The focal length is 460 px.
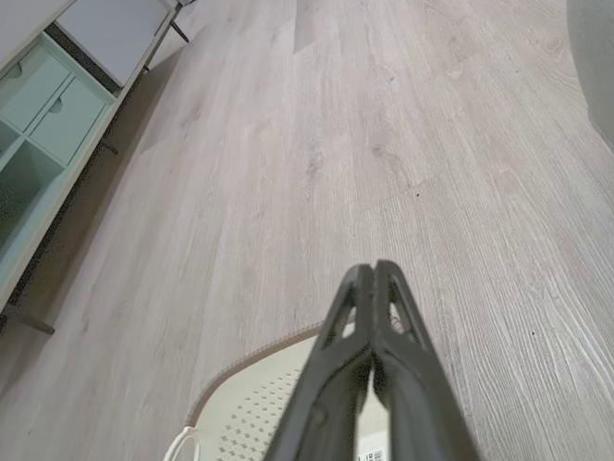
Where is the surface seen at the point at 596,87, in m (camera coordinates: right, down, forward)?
(0.263, -0.129, 0.381)

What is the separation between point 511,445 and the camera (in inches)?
18.82

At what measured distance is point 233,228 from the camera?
112.0cm

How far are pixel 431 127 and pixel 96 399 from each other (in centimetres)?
88.7

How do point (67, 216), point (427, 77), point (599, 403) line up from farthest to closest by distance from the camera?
1. point (67, 216)
2. point (427, 77)
3. point (599, 403)

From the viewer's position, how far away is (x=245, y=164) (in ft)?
4.238

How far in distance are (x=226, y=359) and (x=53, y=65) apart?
1410mm

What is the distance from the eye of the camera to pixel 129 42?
2.158 m

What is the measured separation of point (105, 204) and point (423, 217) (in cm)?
136.9

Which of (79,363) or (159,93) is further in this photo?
(159,93)

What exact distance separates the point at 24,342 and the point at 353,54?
49.78 inches

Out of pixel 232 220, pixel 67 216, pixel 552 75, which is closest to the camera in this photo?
pixel 552 75

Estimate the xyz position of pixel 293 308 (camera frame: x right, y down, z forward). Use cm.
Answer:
(-2.1, 13.6, 82.4)

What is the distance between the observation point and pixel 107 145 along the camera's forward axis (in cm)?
223.1

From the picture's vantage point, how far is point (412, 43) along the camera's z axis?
114.5 centimetres

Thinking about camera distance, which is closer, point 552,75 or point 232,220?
point 552,75

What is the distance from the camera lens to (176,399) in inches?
34.44

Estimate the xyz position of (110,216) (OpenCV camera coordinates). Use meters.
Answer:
(-0.662, -0.051, 1.672)

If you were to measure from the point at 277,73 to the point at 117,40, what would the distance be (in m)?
0.927

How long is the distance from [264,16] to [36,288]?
1.457m

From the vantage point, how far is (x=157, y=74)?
262.6cm

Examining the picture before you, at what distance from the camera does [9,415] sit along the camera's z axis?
1.237 m

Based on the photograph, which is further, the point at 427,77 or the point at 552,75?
the point at 427,77
